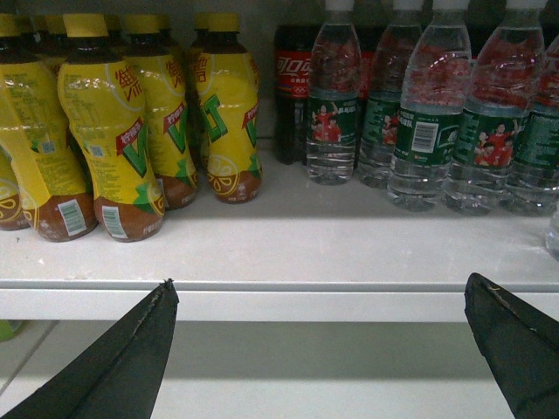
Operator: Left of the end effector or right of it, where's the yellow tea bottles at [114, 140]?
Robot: Pretty sure it's left.
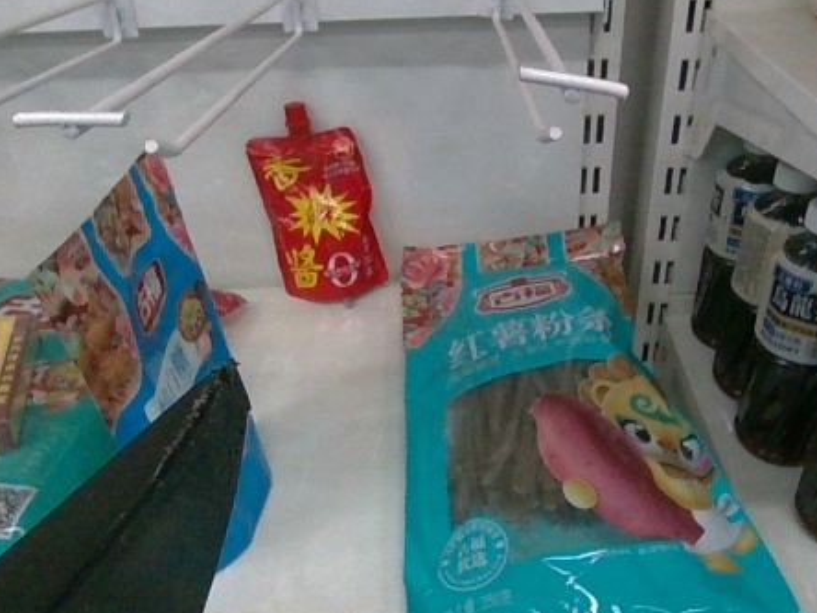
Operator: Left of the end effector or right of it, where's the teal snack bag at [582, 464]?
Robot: Pretty sure it's right.
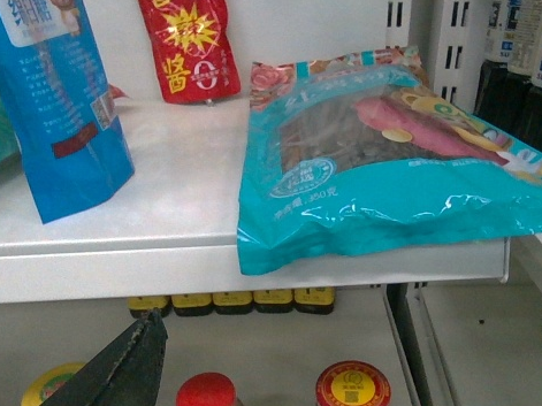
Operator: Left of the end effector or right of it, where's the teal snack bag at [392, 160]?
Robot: Pretty sure it's right.
